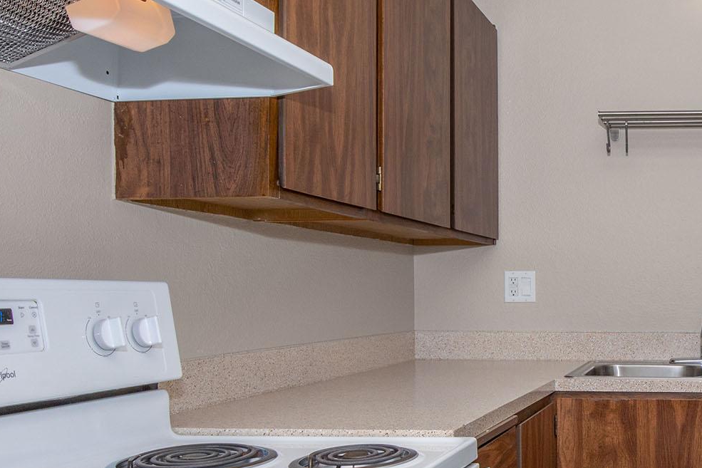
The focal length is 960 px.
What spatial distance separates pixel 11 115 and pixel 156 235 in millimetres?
409

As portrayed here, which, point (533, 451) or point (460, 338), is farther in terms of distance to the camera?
point (460, 338)

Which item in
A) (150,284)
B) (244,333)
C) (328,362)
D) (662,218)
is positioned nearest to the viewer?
(150,284)

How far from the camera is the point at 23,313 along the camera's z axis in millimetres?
1424

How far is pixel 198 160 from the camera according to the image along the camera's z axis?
180 centimetres

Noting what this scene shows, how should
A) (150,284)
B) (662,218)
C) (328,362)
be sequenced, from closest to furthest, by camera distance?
(150,284)
(328,362)
(662,218)

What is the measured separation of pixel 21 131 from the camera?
1648 millimetres

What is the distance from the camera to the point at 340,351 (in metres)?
2.75

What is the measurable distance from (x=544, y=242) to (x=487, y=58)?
2.09 feet

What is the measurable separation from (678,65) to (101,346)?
2.35 m

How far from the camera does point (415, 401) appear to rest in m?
2.02

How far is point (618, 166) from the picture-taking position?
3256 mm

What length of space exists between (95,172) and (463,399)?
85 centimetres

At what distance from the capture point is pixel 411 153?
2422 millimetres

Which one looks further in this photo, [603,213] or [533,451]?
[603,213]

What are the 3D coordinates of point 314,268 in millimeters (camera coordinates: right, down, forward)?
(-91, 99, 2664)

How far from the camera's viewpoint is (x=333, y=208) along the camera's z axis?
6.61 feet

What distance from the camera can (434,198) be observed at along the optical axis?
2592 mm

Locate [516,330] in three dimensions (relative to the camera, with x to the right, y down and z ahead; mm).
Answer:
(576, 336, 3316)

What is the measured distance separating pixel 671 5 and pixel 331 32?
1734mm

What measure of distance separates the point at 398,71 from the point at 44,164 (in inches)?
36.5

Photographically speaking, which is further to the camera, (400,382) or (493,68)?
(493,68)

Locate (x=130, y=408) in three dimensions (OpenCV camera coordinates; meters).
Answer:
(-0.35, 0.28, 1.59)
